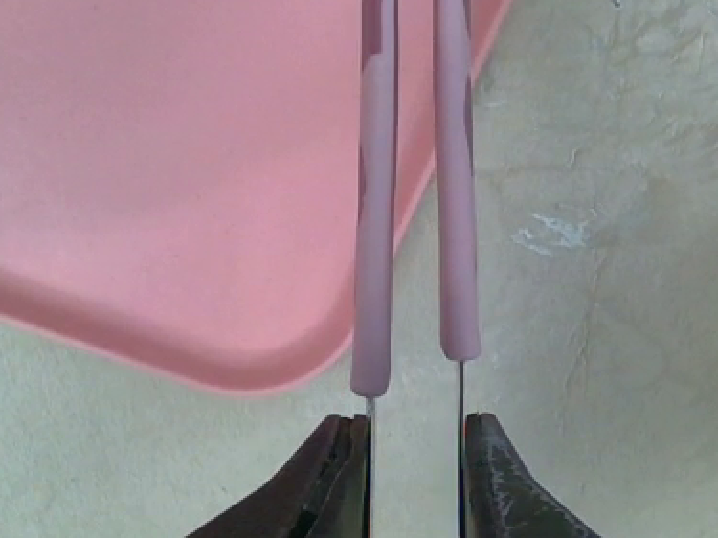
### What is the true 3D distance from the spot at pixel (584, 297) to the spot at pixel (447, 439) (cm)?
6.4

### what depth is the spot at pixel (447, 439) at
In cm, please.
26.3

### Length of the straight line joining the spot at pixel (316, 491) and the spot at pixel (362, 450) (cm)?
2.5

